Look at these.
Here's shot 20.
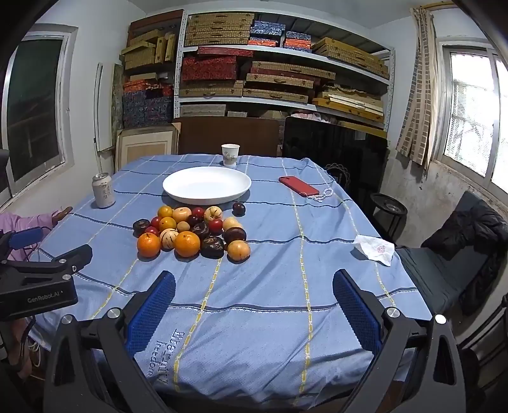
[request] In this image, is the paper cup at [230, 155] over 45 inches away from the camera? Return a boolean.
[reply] false
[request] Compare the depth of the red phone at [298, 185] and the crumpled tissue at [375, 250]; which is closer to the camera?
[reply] the crumpled tissue
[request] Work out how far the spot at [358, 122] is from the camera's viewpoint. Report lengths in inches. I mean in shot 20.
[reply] around 57 inches
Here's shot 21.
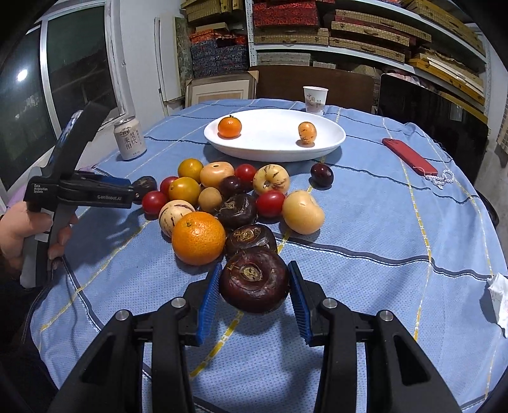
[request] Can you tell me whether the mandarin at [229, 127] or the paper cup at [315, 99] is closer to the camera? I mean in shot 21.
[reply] the mandarin
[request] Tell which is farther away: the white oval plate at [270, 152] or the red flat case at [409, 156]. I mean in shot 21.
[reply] the red flat case
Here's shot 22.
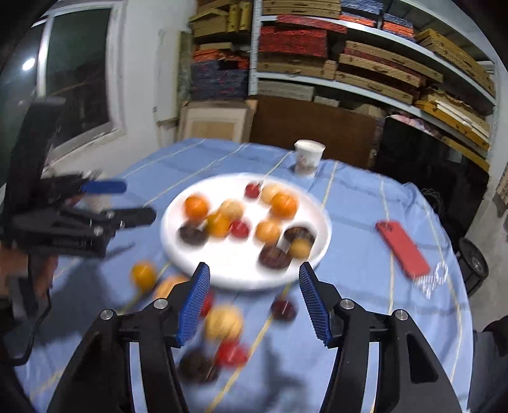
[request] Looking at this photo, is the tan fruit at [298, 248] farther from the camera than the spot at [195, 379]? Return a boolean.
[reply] true
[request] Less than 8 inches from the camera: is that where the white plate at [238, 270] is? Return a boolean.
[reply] false
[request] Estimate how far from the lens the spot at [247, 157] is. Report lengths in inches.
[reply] around 22 inches
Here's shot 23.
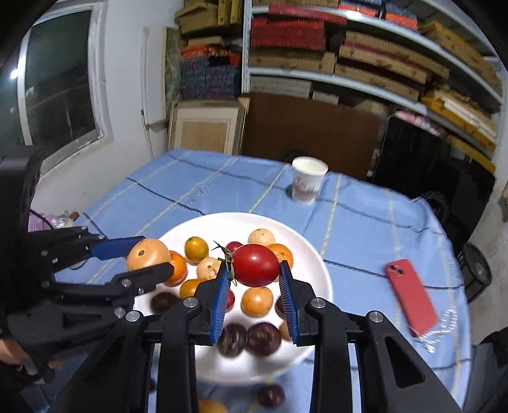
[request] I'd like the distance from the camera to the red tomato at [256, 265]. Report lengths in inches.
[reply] around 4 inches
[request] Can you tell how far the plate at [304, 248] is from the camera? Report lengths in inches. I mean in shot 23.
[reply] around 11 inches
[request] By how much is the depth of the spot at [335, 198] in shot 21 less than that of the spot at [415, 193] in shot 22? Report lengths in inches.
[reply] 9 inches
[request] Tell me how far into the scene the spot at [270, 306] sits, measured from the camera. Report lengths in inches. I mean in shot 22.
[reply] around 8 inches
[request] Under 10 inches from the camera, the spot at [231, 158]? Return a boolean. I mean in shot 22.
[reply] false
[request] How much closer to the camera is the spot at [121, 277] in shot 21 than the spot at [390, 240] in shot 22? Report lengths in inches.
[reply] 6 inches
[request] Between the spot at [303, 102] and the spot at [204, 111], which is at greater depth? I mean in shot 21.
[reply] the spot at [303, 102]
